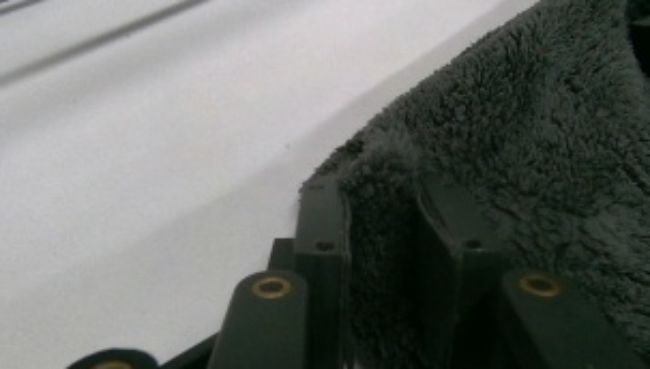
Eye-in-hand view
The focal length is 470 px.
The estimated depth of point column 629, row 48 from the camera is 12.4 cm.
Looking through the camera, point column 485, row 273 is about 7.1 cm away.
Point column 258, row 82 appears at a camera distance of 13.0 cm.
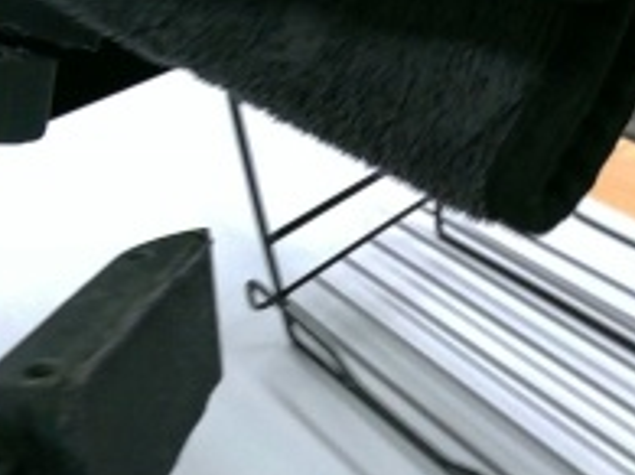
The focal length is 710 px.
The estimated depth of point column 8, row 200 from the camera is 47.9 cm.
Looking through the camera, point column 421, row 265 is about 37.9 cm away.
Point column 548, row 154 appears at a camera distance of 10.5 cm.
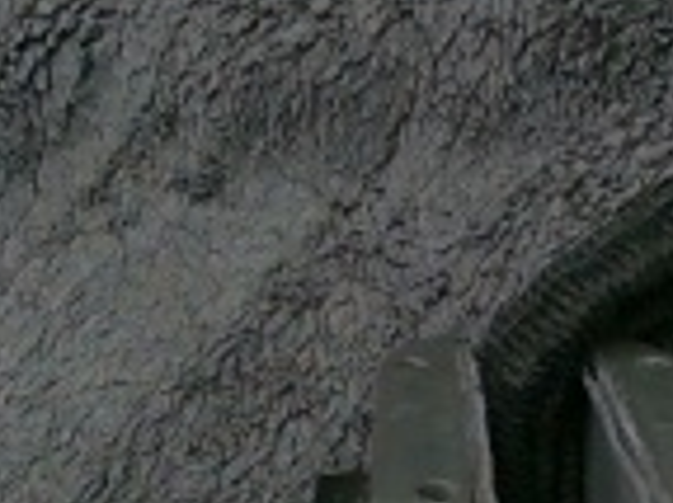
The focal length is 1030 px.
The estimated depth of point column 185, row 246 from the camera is 15.3 cm.
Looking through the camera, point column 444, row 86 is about 13.2 cm away.
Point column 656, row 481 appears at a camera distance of 7.0 cm.
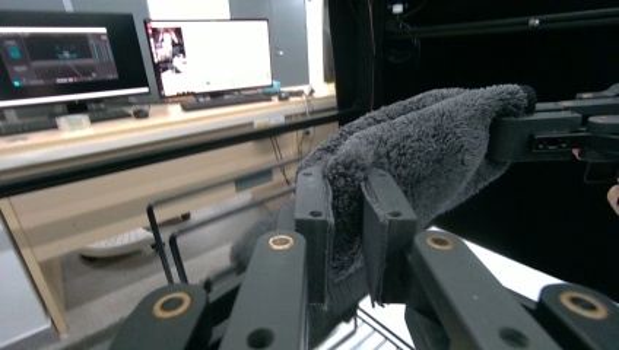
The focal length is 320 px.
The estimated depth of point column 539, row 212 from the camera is 112.8 cm.
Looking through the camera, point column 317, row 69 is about 543.7 cm away.
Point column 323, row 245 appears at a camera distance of 7.7 cm.
